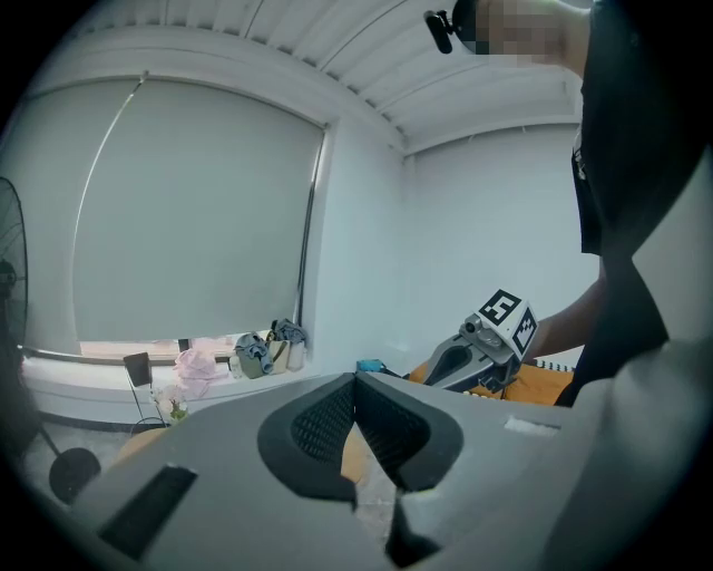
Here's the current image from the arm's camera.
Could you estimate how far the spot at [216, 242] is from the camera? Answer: 101cm
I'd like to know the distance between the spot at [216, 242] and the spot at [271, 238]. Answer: 43cm
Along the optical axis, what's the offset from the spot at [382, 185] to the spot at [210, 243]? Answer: -73cm
